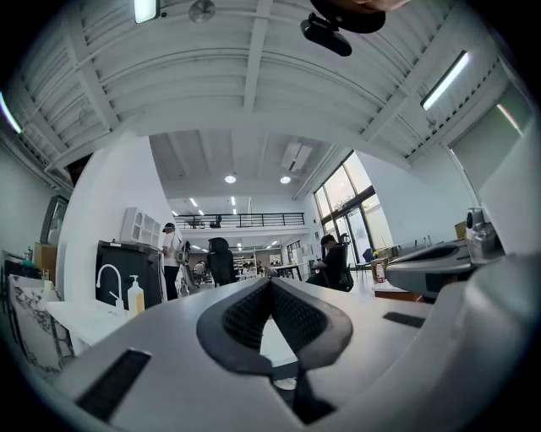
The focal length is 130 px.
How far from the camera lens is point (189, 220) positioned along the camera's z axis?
5.91m

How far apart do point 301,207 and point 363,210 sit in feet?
12.39

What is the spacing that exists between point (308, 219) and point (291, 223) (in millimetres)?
948

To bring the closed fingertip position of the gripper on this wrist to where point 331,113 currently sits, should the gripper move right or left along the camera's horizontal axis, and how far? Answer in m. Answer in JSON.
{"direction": "right", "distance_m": 0.845}

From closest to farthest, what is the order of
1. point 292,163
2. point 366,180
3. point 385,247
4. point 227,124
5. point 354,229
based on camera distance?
point 227,124, point 385,247, point 366,180, point 354,229, point 292,163

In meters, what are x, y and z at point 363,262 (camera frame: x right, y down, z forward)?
(3.068, 1.541, 3.488)

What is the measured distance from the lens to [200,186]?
5.94 m

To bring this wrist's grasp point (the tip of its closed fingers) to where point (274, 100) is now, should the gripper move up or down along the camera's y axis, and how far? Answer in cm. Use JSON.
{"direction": "up", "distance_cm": 141.1}

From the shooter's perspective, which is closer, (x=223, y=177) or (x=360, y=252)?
(x=360, y=252)

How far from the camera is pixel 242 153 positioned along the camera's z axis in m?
5.22

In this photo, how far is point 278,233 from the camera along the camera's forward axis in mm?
6434

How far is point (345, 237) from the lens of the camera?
1.72 meters

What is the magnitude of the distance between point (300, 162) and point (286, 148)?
2.864 feet

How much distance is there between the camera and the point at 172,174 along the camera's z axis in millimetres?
5319

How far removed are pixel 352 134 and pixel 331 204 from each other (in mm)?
4251

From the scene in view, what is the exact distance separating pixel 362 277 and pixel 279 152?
5.68 metres

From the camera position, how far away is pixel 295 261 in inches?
275.06

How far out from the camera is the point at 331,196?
17.690 ft

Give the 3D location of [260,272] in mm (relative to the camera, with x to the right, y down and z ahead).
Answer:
(-414, 2784, 5885)

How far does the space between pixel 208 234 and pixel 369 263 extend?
6.25 m

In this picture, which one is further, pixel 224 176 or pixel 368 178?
pixel 224 176

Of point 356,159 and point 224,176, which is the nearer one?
point 356,159

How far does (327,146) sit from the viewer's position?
439.2cm

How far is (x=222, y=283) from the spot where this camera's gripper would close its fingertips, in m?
1.44

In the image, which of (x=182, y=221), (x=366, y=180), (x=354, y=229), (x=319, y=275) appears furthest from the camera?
(x=182, y=221)

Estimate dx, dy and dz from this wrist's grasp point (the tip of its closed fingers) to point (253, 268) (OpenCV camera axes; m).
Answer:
(-0.807, 2.575, 5.916)

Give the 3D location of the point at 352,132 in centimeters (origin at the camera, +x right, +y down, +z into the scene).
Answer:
(128.0, -127.8, 154.1)
